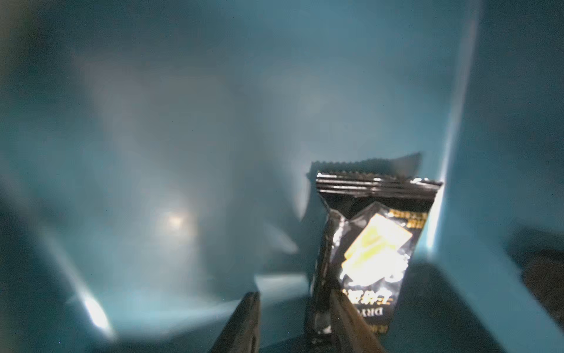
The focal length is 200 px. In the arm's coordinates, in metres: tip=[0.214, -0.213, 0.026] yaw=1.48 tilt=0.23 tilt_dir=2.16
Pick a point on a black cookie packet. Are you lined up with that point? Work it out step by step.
Black cookie packet: at (379, 207)
Going straight down, the gripper lands at: (282, 274)
Gap right in the image ~ 0.041 m
Gap up in the image ~ 0.042 m
Image right, in the arm's axes = (cos(yaw), sin(yaw)) = (cos(1.48), sin(1.48)) = (0.091, 0.996)
Image up, in the arm's axes = (-sin(yaw), cos(yaw)) = (-0.996, 0.091)
Move = gap right * image right + gap up * image up = 0.041 * (0.091, 0.996) + 0.042 * (-0.996, 0.091) = (-0.038, 0.045) m
Goal = tip + move = (0.214, -0.213) + (-0.038, 0.045) = (0.176, -0.168) m
Length of the move = sqrt((-0.038)**2 + 0.045**2) = 0.059 m
Lined up (within 0.02 m)? 0.059 >= 0.02, so no
